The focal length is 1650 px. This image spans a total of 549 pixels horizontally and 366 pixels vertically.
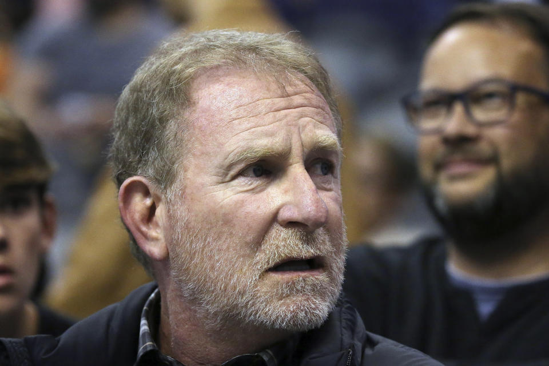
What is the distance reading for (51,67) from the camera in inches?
511

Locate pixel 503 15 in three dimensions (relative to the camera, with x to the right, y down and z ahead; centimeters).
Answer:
(119, -87, 858)

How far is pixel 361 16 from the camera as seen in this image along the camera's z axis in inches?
531

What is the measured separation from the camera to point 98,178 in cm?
1174

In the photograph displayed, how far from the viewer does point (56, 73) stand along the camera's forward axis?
41.9 ft

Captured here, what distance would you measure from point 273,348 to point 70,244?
7215 mm

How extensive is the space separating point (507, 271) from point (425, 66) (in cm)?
132

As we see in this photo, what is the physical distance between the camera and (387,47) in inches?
537

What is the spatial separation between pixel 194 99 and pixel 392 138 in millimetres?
7191

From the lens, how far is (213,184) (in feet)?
16.7

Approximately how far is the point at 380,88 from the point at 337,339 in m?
8.87

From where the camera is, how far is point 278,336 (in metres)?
5.11

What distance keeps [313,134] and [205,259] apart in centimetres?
52

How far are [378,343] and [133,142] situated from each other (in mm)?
1121

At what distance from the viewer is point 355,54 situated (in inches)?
540

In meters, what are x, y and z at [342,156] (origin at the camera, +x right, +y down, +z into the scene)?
(0.23, -0.09, 5.65)

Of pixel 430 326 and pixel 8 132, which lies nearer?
pixel 8 132

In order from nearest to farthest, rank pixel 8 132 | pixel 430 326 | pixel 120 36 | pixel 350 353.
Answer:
pixel 350 353, pixel 8 132, pixel 430 326, pixel 120 36

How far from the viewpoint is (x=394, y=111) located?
13.4 m

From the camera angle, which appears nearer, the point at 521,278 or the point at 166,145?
the point at 166,145

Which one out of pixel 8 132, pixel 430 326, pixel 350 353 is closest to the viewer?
pixel 350 353

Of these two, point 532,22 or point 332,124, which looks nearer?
point 332,124

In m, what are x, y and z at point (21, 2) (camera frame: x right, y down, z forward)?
(-2.36, -1.69, 15.45)
